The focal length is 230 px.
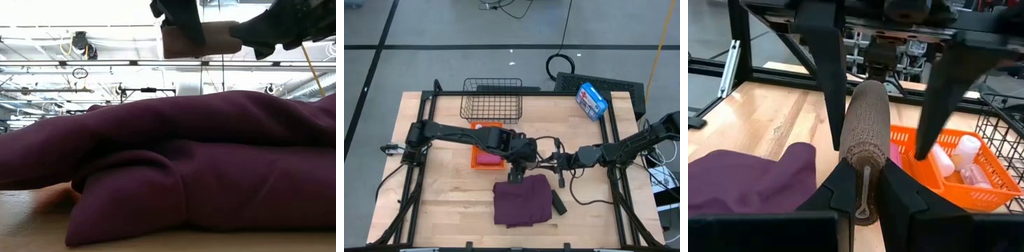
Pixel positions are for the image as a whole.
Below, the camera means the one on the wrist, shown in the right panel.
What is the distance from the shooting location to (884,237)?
84 millimetres

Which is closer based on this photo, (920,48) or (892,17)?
(892,17)

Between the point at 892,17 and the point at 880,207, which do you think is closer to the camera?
the point at 880,207

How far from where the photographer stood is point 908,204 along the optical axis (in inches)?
2.48

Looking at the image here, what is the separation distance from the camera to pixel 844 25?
0.14 m

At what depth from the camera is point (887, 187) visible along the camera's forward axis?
0.256 ft

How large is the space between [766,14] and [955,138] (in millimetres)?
394

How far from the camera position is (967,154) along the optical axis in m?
0.40

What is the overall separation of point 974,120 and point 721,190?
23.49 inches

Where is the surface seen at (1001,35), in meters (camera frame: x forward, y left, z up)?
(0.130, -0.080, 0.050)

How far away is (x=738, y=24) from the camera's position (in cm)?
53.3

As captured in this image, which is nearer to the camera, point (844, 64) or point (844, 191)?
point (844, 191)

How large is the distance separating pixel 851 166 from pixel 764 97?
0.52 m

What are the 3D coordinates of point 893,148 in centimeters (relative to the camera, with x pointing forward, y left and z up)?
(39.5, -6.4, -3.9)

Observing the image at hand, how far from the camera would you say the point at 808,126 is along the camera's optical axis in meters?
0.47

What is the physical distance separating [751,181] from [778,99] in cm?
34.0

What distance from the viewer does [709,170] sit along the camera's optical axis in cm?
25.6
